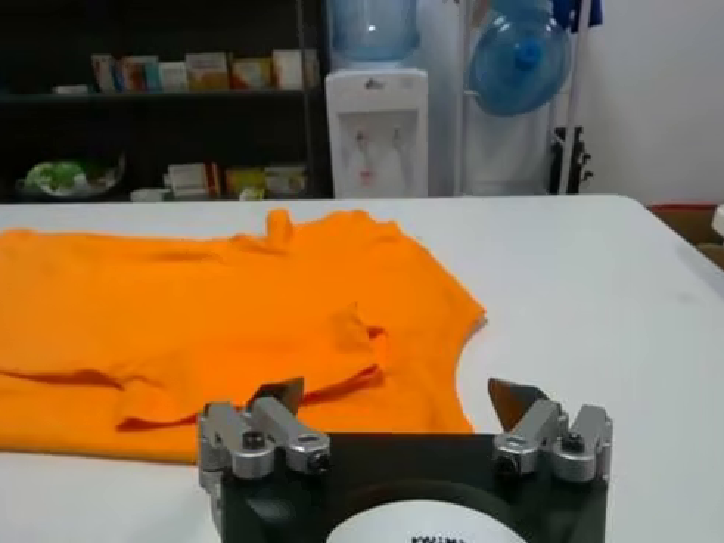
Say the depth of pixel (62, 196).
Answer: Pixel (62, 196) sits about 178 centimeters away.
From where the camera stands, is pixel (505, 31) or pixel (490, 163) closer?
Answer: It's pixel (505, 31).
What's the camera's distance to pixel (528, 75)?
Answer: Approximately 126 centimeters.
